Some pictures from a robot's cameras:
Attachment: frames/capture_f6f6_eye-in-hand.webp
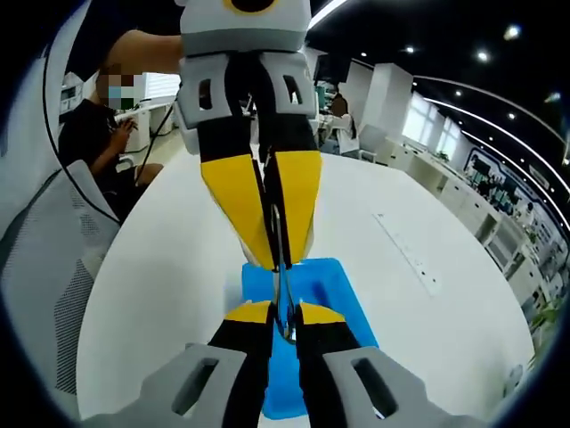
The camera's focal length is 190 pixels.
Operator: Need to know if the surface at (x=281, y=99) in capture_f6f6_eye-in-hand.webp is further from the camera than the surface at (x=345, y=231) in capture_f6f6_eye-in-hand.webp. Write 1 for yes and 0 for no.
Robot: 0
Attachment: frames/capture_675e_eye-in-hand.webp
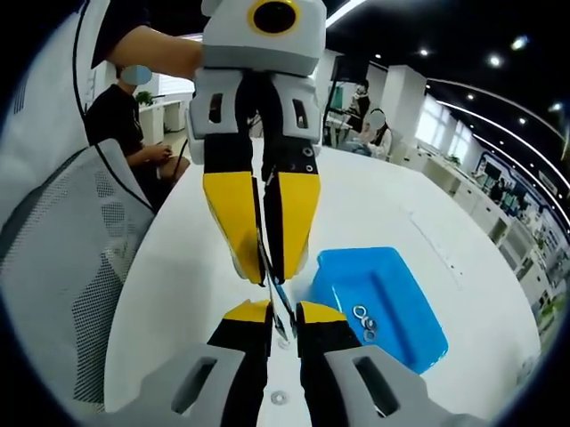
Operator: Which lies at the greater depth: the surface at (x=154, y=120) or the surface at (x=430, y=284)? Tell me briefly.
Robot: I'd go with the surface at (x=154, y=120).
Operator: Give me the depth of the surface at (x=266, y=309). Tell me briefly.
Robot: Around 0.089 m.
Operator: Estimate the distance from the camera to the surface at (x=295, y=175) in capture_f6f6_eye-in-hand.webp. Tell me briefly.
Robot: About 0.075 m.
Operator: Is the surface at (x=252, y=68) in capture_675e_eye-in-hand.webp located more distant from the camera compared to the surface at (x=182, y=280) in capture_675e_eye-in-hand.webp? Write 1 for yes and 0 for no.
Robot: 0
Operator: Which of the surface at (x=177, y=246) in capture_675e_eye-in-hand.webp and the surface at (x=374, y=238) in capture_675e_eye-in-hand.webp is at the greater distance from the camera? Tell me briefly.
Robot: That's the surface at (x=374, y=238) in capture_675e_eye-in-hand.webp.
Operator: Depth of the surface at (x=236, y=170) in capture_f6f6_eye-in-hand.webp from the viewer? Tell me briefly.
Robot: About 0.070 m from the camera.
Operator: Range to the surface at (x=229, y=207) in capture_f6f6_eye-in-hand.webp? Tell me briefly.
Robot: Estimated at 0.069 m.
